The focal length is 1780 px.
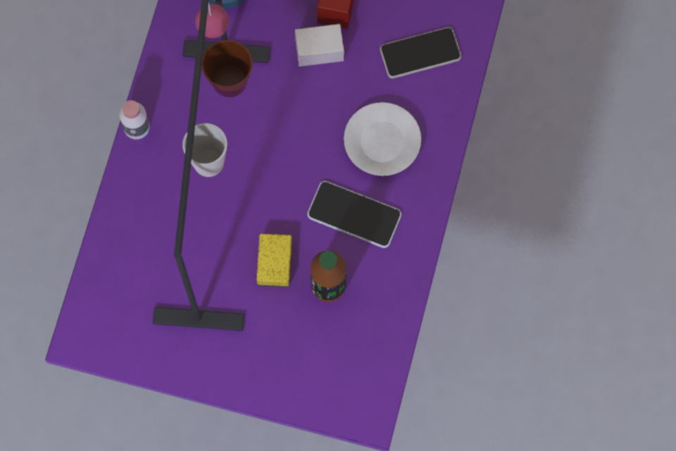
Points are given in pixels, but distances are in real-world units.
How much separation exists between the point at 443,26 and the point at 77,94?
1131mm

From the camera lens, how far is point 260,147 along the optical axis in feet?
10.696

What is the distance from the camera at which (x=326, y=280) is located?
3.052 meters

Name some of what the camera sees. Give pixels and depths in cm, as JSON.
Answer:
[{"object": "phone", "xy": [354, 214], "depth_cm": 321.7}, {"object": "block", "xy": [319, 45], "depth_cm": 325.8}]

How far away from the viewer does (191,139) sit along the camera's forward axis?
9.150 ft

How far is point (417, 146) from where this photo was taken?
3242 mm

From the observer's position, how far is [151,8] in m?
4.184

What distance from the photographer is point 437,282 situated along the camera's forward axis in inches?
157.60

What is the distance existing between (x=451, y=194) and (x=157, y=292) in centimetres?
56.0

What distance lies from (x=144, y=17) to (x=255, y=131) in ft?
3.307

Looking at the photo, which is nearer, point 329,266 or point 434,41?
point 329,266

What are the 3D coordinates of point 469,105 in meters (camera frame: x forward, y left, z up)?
(3.284, -0.242, 0.221)

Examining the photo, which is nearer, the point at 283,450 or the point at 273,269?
the point at 273,269

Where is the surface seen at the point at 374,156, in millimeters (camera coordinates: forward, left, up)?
(3252, -66, 126)

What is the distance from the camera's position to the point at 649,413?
392.3cm

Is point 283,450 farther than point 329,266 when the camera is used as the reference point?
Yes

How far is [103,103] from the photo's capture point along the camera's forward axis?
411.8 cm

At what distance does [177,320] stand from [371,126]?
0.503 m
